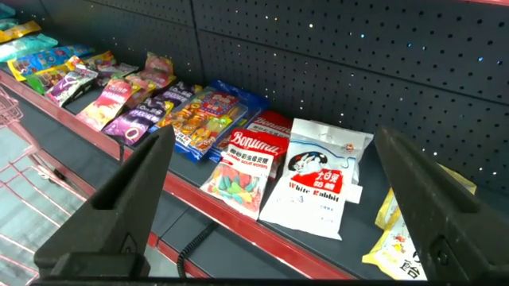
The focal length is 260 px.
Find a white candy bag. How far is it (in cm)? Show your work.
Position in the image: (315, 187)
Edges: (284, 169), (360, 189)
Apparent size = sqrt((360 - 284)^2 + (189 - 169)^2) = 79 px
Physical size ≈ 13.9 cm
Distance = focal length * physical size / apparent size = 260 * 13.9 / 79 = 45.7 cm
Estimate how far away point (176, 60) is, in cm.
76.4
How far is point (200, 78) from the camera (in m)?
0.754
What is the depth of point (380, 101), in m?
0.513
